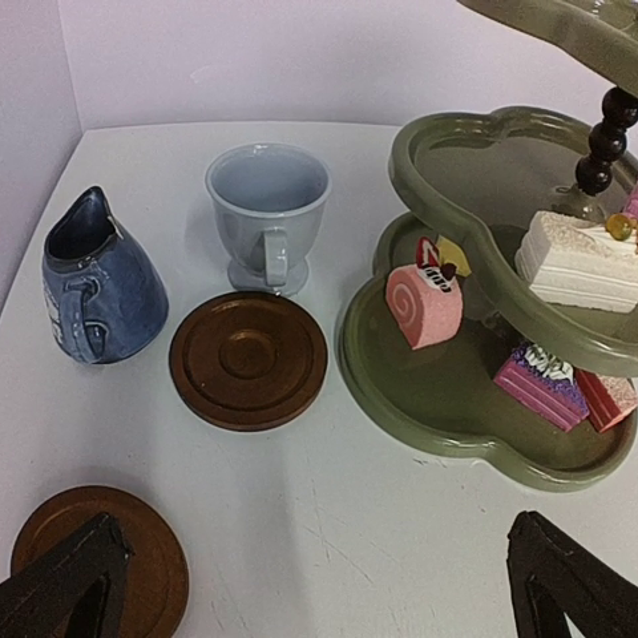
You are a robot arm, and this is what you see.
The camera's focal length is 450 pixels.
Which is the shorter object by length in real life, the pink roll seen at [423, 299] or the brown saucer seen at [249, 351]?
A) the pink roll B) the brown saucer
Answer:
A
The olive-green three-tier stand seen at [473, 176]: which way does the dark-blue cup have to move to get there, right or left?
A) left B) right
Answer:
B
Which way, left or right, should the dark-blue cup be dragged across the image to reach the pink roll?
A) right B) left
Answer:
A
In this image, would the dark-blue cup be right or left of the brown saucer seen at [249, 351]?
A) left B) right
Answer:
A
